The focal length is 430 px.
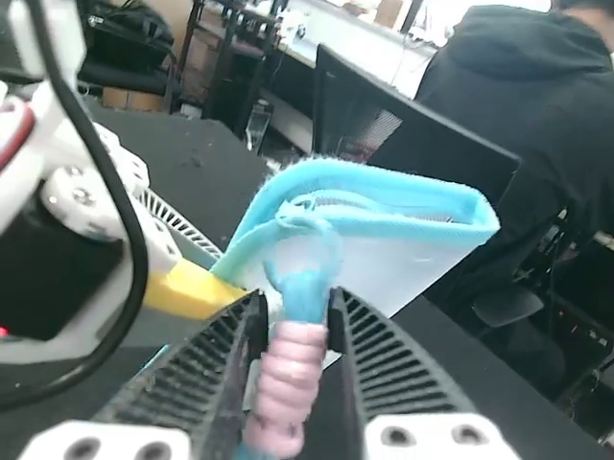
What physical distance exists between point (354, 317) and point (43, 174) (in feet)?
0.304

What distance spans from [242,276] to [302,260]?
0.085ft

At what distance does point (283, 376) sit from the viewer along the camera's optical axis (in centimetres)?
11.8

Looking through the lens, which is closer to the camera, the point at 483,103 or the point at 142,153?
the point at 142,153

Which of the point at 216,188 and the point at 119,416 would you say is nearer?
the point at 119,416

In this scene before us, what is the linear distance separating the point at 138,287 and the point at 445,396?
0.081 metres

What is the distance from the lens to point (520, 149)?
0.708 meters

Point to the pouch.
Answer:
[384, 240]

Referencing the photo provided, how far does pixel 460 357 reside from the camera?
1.424ft

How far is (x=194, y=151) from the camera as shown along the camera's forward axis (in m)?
0.594

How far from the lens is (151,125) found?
619 millimetres

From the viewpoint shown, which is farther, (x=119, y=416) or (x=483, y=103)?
(x=483, y=103)

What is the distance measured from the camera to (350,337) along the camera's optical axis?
10.4 centimetres

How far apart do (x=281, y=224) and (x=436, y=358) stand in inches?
12.89

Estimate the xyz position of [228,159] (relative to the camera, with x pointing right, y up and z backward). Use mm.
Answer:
(-102, 96, -614)

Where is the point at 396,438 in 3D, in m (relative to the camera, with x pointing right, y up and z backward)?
(0.017, -0.036, -0.075)

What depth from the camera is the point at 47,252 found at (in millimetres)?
116

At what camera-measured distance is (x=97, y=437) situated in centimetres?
6.8
